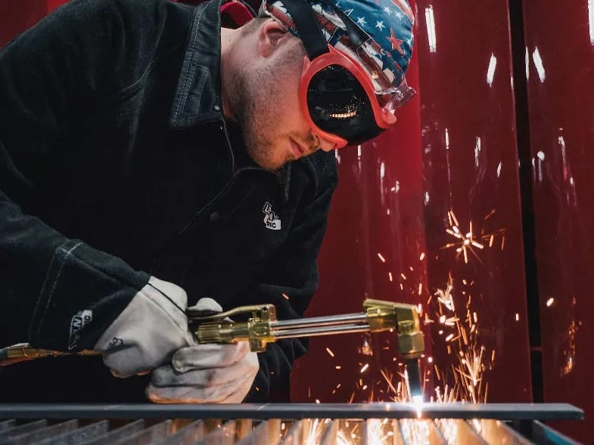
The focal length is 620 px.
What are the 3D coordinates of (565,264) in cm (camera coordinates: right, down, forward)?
(90, 14, 208)

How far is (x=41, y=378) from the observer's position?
1516 millimetres

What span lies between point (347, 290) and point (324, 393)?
364 millimetres

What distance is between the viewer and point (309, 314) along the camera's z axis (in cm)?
221

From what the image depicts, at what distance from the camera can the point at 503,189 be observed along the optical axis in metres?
2.15

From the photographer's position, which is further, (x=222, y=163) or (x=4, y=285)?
(x=222, y=163)

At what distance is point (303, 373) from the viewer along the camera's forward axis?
2.19 m

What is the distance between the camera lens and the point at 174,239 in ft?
5.07

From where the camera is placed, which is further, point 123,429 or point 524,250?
point 524,250

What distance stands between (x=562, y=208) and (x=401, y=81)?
100 cm

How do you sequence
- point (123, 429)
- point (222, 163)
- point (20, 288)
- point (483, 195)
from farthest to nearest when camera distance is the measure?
point (483, 195) → point (222, 163) → point (20, 288) → point (123, 429)

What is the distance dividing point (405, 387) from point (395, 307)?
1155 mm

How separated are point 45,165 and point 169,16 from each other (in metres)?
0.47

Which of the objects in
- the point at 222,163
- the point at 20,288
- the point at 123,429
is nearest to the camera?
the point at 123,429

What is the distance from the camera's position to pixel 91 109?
4.58ft

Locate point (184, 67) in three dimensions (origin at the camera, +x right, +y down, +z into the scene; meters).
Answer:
(-0.27, -0.37, 1.47)

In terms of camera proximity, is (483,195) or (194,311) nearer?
(194,311)

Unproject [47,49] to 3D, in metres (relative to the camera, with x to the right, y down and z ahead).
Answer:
(-0.51, -0.35, 1.27)

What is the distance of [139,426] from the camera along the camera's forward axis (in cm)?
87

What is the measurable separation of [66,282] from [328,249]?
1.16 metres

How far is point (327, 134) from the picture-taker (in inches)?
54.7

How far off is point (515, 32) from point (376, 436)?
6.37 ft

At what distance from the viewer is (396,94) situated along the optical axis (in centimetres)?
141
